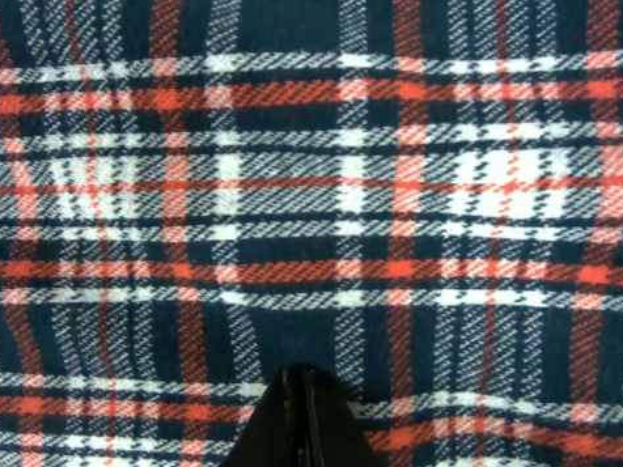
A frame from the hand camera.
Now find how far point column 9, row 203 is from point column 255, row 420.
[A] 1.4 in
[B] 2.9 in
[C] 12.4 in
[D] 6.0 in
[B]
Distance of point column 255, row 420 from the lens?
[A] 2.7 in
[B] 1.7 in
[A]
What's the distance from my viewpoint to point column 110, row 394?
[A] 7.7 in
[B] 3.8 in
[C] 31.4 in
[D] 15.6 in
[B]
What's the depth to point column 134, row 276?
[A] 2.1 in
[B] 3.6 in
[B]
